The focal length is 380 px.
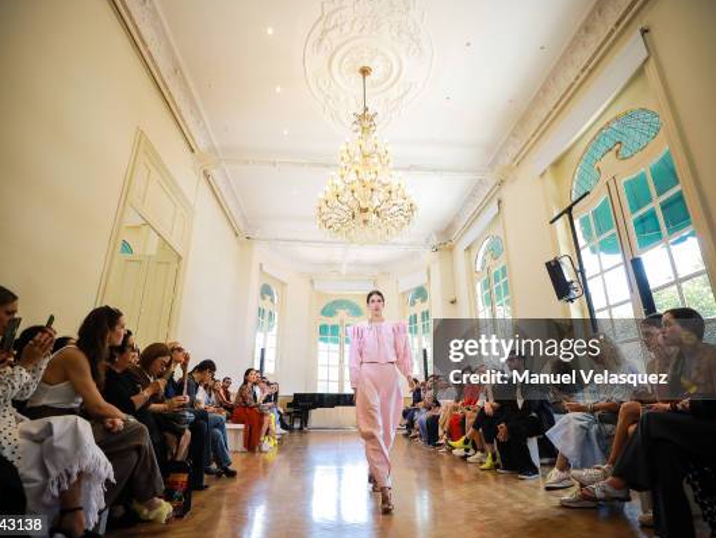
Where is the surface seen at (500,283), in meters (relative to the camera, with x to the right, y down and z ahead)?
(2.64, 0.27, 7.06)

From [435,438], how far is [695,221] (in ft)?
15.7

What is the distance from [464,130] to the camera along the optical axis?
595 cm

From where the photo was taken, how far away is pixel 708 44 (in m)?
2.90

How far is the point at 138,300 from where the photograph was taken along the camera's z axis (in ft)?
16.2

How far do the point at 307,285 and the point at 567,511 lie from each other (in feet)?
33.5

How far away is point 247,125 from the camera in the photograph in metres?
5.85

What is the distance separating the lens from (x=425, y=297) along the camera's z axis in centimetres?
1100

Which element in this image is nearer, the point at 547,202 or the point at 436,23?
the point at 436,23

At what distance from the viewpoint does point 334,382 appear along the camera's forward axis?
11.6 metres

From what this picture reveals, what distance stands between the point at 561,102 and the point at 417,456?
490 centimetres

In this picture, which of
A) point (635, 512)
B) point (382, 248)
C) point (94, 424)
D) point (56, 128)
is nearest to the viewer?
point (94, 424)

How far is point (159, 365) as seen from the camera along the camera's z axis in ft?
8.98

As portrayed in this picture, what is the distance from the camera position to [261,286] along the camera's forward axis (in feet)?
34.0

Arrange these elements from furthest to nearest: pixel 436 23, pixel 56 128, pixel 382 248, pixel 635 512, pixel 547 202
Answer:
pixel 382 248 → pixel 547 202 → pixel 436 23 → pixel 56 128 → pixel 635 512

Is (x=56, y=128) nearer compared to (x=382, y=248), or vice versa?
(x=56, y=128)

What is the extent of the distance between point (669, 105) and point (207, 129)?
18.6 feet

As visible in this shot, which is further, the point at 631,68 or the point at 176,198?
the point at 176,198

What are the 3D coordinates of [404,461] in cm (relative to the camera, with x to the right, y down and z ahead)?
(54, 227, 452)

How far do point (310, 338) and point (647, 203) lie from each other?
9493mm

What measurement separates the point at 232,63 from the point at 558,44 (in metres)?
3.95

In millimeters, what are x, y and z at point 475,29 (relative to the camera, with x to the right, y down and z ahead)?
(1335, -2718, 4299)

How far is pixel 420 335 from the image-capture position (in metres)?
10.6
